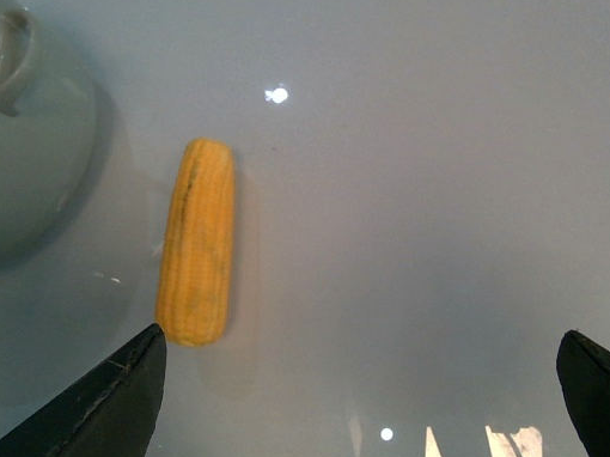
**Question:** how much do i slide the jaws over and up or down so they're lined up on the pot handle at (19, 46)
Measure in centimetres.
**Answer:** 21.8 centimeters left, 2.1 centimeters up

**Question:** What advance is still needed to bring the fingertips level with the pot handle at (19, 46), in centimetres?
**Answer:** ~27.3 centimeters

